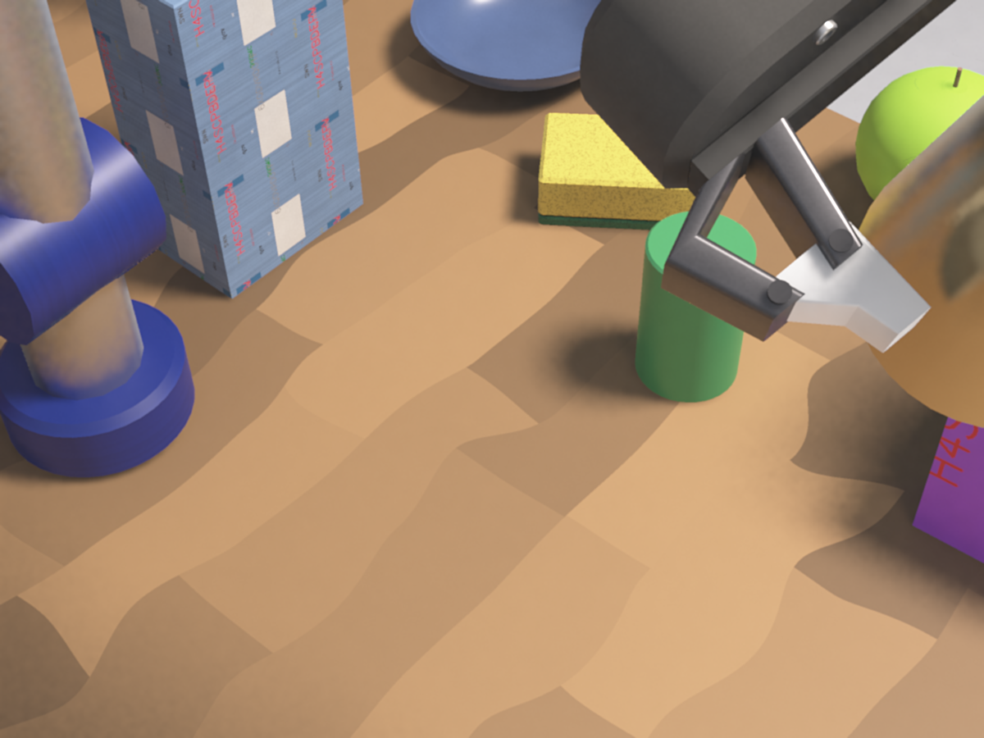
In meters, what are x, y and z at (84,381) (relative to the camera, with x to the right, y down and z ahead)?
(-0.173, 0.005, 0.626)

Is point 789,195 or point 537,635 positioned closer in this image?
point 789,195

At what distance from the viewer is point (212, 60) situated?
2.072 feet

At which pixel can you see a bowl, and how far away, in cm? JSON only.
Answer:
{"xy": [505, 39], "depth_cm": 86.0}

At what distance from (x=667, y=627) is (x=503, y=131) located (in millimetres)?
324

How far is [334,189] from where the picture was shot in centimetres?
74.3

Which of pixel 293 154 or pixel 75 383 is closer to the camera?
pixel 75 383

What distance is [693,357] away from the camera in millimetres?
650

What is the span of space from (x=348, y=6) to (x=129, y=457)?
36.5cm

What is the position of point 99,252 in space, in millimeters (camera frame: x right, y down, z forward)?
(-154, -46, 578)

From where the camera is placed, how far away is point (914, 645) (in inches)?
23.08

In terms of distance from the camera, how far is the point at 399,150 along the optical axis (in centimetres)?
79.9

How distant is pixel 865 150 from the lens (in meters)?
0.726

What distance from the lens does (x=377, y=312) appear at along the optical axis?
2.348 feet

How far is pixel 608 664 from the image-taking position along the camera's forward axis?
1.910ft

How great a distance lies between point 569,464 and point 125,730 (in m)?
0.217

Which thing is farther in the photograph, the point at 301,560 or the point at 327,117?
the point at 327,117

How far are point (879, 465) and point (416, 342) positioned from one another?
22.0 cm
